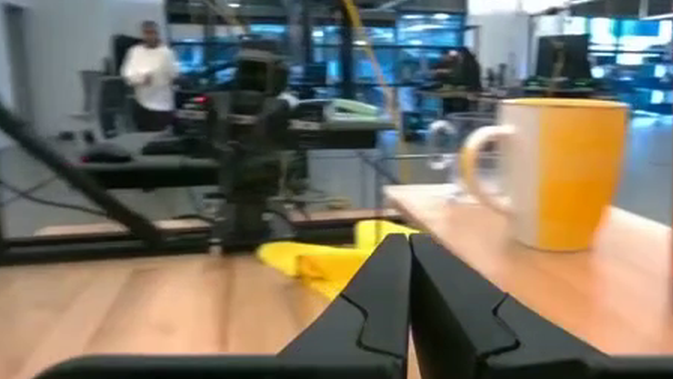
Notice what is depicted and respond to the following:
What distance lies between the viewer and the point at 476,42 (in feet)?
17.343

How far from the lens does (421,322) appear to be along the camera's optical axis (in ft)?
0.291

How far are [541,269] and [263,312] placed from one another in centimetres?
34.6

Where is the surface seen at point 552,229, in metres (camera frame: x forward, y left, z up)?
(0.323, -0.146, -0.027)

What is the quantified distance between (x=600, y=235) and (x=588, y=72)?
429.6cm

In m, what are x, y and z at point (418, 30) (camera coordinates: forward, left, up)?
(5.392, -0.929, 1.788)

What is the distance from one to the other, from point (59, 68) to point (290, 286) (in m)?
5.578

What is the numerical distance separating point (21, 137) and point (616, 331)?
725mm

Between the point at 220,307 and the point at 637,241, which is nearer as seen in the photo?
the point at 637,241

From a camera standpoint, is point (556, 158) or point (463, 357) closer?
point (463, 357)

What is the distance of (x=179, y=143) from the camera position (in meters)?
1.194

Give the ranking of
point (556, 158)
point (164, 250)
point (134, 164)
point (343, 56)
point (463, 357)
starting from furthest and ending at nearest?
point (343, 56) > point (134, 164) > point (164, 250) > point (556, 158) > point (463, 357)

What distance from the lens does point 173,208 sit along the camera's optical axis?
1.103 metres

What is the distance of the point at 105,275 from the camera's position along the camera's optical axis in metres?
0.664

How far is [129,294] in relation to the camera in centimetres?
60.9

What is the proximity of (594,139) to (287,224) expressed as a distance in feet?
1.760

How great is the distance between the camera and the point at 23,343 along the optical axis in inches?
19.94

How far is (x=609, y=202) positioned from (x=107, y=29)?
5.787m

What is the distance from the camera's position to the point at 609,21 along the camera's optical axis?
489.4 centimetres

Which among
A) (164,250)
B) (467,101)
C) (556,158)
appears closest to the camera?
(556,158)

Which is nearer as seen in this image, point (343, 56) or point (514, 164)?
point (514, 164)

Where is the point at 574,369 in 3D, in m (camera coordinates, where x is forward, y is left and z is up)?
(0.040, -0.020, -0.015)

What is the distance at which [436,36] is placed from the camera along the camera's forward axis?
536.5cm
